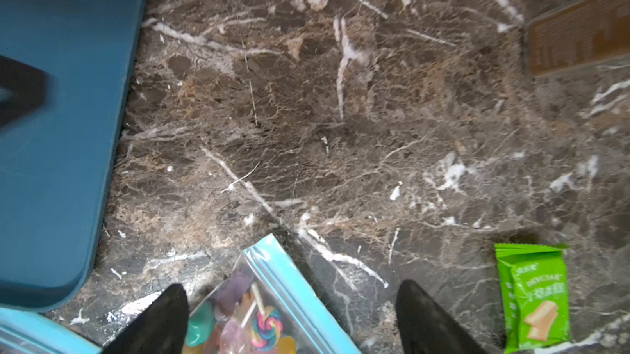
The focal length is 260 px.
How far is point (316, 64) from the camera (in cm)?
19.5
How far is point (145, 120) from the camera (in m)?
0.189
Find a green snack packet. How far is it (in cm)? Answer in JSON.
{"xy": [535, 296], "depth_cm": 19.2}
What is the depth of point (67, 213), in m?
0.185
